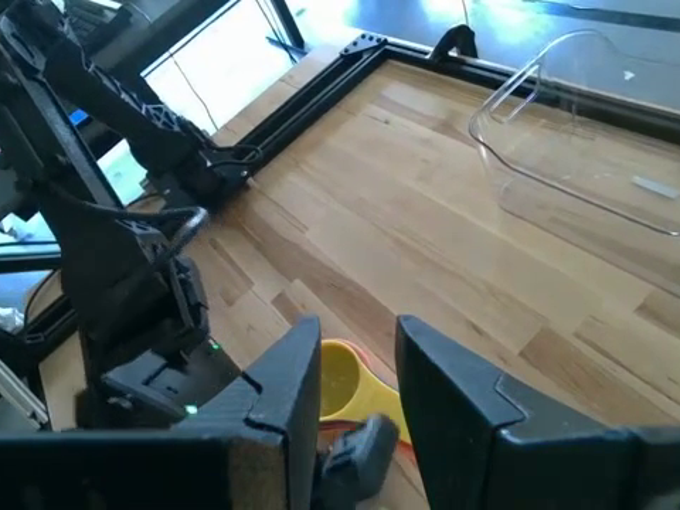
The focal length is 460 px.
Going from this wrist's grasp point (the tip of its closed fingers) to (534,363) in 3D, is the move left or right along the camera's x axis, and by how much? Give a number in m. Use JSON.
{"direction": "right", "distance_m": 0.163}

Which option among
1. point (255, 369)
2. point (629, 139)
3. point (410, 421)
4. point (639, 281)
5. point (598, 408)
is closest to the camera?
point (255, 369)

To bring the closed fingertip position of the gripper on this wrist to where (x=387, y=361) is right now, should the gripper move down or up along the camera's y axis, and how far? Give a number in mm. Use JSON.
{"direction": "down", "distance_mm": 87}

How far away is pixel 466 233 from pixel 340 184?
0.197m

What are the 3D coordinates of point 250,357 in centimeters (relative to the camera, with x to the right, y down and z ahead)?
(-10.4, 11.8, 52.1)

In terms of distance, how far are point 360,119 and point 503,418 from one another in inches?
26.65

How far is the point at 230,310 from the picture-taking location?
22.58 inches

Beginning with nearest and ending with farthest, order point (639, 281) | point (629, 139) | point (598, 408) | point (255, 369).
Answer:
1. point (255, 369)
2. point (598, 408)
3. point (639, 281)
4. point (629, 139)

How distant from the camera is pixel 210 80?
8.927 feet

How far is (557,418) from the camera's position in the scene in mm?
63

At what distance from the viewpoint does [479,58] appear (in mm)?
672

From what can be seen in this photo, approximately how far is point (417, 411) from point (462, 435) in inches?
0.80

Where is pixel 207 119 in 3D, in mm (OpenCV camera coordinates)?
(-256, -261, 874)

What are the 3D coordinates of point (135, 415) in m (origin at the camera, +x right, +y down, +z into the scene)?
(-0.103, 0.080, 0.224)

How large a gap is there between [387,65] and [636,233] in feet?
1.547

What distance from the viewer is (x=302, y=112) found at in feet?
2.437

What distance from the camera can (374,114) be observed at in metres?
0.695

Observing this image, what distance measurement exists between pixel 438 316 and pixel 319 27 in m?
2.846

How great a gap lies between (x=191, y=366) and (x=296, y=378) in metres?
0.230

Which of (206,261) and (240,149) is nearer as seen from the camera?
(206,261)

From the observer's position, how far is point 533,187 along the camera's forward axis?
0.512 metres

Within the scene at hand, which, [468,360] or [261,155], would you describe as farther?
[261,155]

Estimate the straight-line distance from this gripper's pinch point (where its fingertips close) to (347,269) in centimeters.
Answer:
43.2

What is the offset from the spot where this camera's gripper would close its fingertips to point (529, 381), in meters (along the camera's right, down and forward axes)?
(0.156, 0.089, 0.289)

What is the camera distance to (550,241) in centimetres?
46.8

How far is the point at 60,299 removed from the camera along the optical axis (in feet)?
2.273
